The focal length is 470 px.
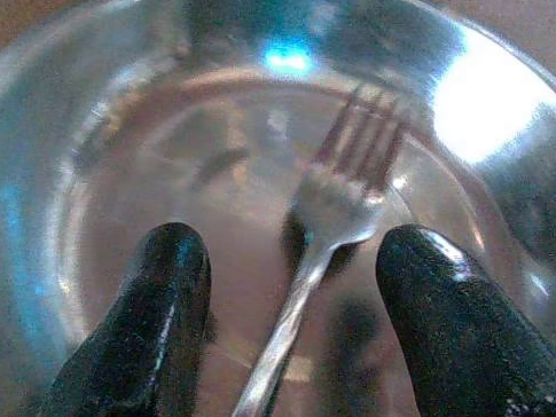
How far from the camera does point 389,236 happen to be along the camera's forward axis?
10.0 cm

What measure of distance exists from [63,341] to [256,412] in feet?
0.150

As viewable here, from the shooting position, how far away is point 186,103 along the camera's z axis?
0.495ft

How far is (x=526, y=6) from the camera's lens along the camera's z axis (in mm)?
236

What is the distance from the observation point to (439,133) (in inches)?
6.33

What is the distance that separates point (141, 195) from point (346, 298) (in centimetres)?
6.4

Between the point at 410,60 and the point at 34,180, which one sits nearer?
the point at 34,180

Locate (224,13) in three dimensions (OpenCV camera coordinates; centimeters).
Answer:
(-1.7, -6.3, 15.1)

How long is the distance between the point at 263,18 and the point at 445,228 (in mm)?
91

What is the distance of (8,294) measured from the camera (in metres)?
0.098

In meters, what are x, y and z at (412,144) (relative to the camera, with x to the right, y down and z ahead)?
(0.045, -0.021, 0.158)

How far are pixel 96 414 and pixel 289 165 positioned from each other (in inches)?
4.03

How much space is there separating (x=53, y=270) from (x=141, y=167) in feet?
0.127

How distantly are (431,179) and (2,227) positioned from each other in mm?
125

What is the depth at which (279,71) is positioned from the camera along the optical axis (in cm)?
16.2

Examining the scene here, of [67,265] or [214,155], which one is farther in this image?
[214,155]

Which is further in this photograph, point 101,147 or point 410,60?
point 410,60

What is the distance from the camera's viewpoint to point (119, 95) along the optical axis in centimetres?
13.8

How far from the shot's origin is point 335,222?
0.429ft

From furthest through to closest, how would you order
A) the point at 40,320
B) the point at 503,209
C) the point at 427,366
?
the point at 503,209
the point at 40,320
the point at 427,366

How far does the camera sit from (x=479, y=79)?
0.509 feet

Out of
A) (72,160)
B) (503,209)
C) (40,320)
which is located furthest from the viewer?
(503,209)

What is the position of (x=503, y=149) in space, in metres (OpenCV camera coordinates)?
(0.074, -0.019, 0.153)
